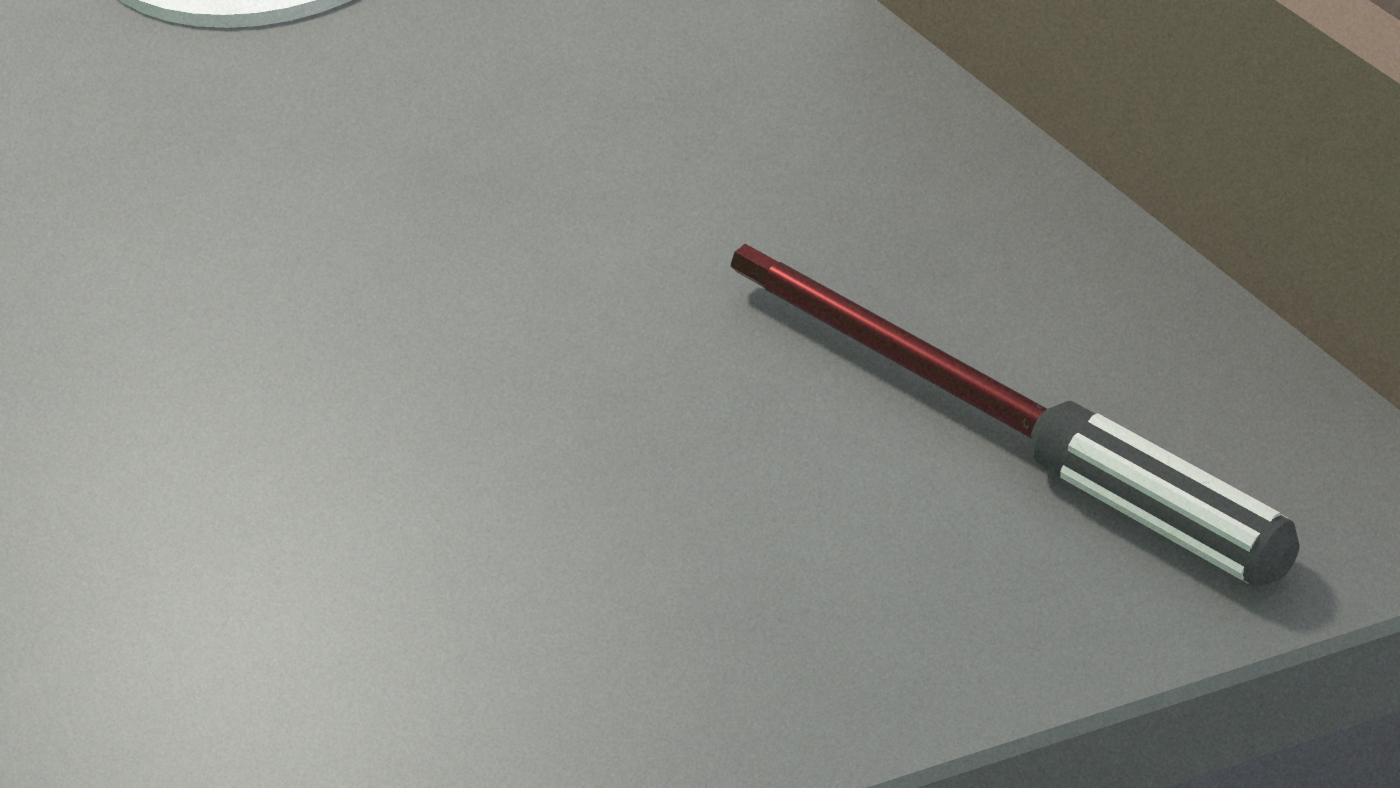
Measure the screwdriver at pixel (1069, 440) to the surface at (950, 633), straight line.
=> 4.6 centimetres
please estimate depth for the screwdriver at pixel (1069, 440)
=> 49.0 centimetres
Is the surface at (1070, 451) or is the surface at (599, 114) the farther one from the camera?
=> the surface at (599, 114)
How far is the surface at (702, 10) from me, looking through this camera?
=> 61.8 centimetres
